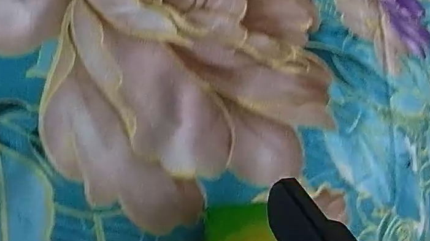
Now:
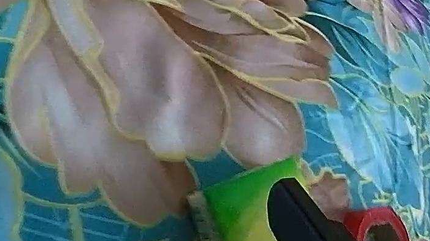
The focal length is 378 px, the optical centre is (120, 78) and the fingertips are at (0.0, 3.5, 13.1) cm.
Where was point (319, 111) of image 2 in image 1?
[318, 133]
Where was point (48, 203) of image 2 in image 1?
[75, 213]
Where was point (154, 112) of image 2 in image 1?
[167, 136]
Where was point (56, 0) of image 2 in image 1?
[81, 40]
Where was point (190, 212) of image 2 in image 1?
[199, 223]
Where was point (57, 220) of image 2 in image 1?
[83, 227]
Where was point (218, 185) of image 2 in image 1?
[223, 200]
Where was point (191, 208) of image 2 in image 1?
[199, 219]
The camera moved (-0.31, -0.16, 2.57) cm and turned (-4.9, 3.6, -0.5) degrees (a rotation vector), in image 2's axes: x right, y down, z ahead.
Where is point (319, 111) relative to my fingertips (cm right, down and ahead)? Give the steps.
Match in image 1: (318, 133)
Lens distortion: significant, but it mostly cancels in the depth
Without the rotation = (318, 133) rotated by (4.9, -3.6, 0.5) degrees = (287, 101)
Shift in x = 287 - 319 = -32 px
Pixels from centre = 287 - 120 = 167 px
Depth = (focal length * move right - pixels from centre * move ahead) / shift = (378 * (-0.31) - 167 * 2.57) / (-32) = (-117.18 - 429.19) / (-32) = -546.37 / (-32) = 17.1 cm
Right of the camera ~ 10.1 cm
Down from the camera ~ 1.6 cm
From the fingertips = (right, down, depth) - fingertips = (10.1, 1.6, 17.1) - (0.0, 3.5, 13.1) = (10.1, -1.9, 4.0) cm
Between the fingers? no
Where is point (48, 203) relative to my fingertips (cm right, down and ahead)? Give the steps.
Match in image 1: (75, 213)
Lens distortion: small
Without the rotation = (75, 213) rotated by (4.9, -3.6, 0.5) degrees = (51, 178)
Shift in y = 178 - 203 = -25 px
Pixels from centre = 178 - 78 = 100 px
Depth = (focal length * move down - pixels from centre * move ahead) / shift = (378 * (-0.16) - 100 * 2.57) / (-25) = (-60.48 - 257) / (-25) = -317.48 / (-25) = 12.7 cm
Right of the camera ~ -2.6 cm
Down from the camera ~ 4.5 cm
From the fingertips = (right, down, depth) - fingertips = (-2.6, 4.5, 12.7) - (0.0, 3.5, 13.1) = (-2.6, 1.0, -0.4) cm
Between the fingers? maybe
